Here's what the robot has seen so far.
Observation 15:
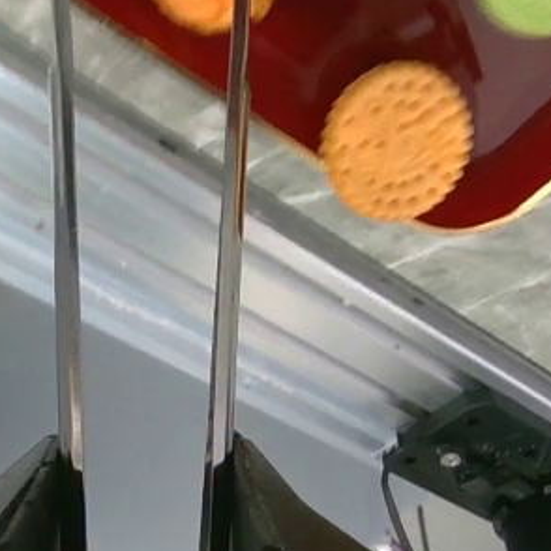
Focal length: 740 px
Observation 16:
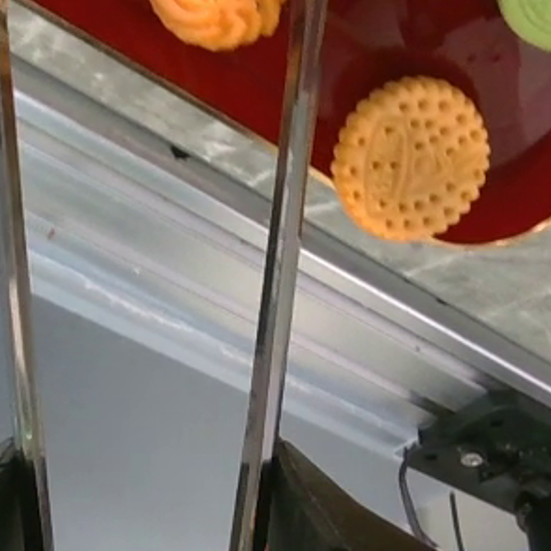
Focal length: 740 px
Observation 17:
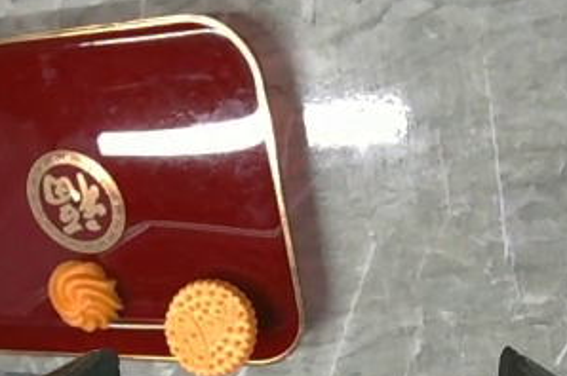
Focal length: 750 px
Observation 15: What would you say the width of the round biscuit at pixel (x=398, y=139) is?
About 0.049m

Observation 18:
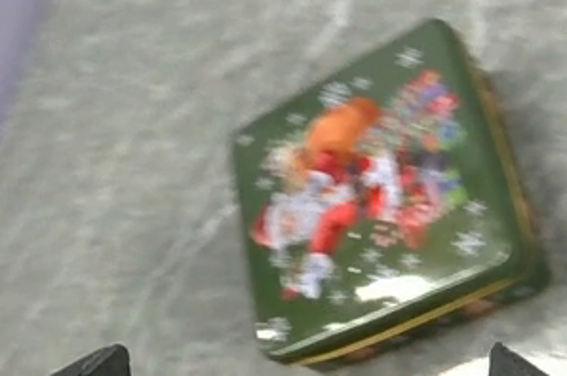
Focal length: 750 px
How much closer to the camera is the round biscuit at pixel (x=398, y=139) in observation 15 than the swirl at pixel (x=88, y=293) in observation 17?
0.161m

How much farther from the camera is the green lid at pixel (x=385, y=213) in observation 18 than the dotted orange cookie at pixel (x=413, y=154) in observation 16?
0.207m

